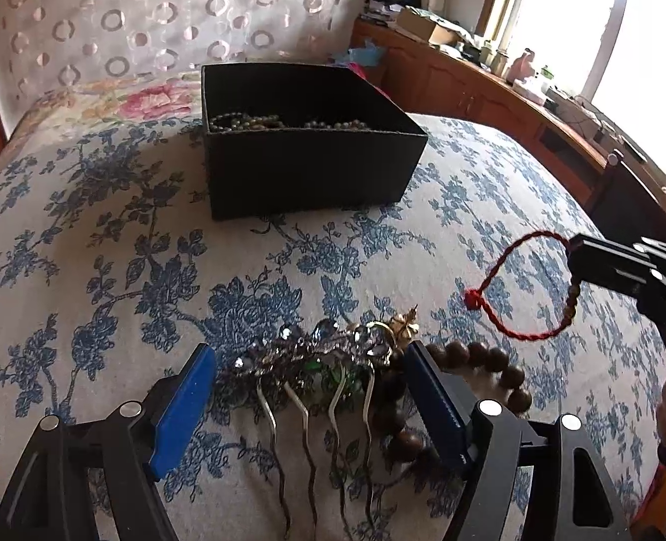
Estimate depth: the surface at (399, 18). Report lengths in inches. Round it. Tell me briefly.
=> Maybe 54 inches.
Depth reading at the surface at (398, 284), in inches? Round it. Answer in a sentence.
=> It's about 7 inches away.
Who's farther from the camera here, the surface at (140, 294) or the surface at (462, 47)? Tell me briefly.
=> the surface at (462, 47)
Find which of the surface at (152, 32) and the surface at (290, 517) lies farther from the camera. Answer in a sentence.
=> I think the surface at (152, 32).
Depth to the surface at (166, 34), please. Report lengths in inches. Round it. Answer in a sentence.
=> That's 48 inches.
